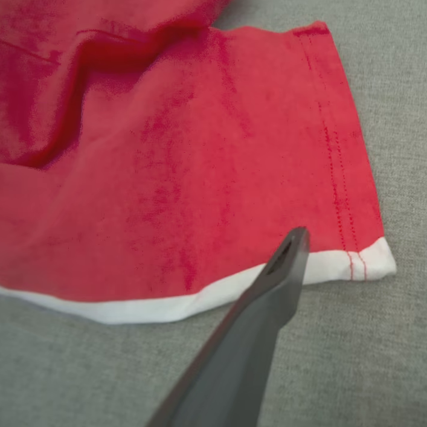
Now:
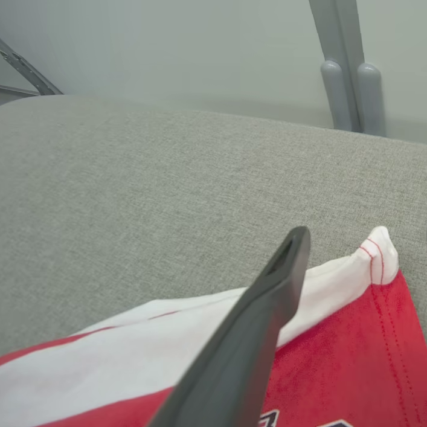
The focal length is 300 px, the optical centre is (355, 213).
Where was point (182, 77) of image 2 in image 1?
out of view
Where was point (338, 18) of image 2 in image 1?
out of view
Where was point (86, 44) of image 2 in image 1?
out of view
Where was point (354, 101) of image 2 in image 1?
out of view
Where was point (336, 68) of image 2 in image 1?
out of view
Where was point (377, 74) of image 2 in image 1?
out of view
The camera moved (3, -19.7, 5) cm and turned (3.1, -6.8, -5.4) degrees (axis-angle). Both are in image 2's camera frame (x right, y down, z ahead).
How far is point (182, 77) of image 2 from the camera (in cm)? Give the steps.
Match in image 1: out of view, so can't triangulate
Depth ≈ 64.2 cm
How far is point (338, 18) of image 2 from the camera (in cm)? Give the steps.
Match in image 1: out of view, so can't triangulate
Depth ≈ 41.9 cm
